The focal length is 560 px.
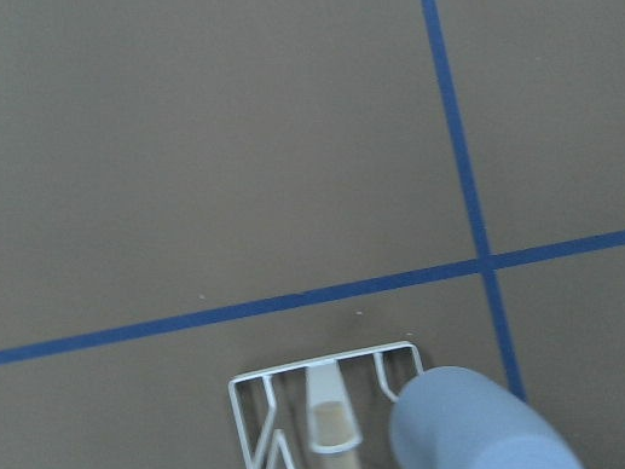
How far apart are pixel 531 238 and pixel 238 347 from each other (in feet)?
0.721

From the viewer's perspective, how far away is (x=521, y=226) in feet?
1.309

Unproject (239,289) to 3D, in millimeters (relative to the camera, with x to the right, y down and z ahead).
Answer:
(-52, 39, 399)

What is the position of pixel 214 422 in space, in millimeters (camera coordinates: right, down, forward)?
(-69, 133, 396)

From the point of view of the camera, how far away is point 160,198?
1.316ft

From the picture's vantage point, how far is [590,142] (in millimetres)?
400

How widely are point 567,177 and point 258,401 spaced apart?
0.882ft

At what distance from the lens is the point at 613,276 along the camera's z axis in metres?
0.398

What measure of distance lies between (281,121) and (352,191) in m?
0.072

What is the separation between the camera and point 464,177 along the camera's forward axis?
40.0 cm

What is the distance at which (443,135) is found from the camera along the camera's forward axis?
0.401 m

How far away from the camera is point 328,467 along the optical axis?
222 mm

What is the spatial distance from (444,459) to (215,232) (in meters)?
0.221

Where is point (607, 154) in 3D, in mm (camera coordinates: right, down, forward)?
(207, -56, 400)

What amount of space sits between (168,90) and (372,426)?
280 millimetres

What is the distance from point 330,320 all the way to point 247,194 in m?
0.108

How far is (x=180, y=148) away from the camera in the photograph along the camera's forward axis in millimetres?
402

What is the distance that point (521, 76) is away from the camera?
40.2 centimetres
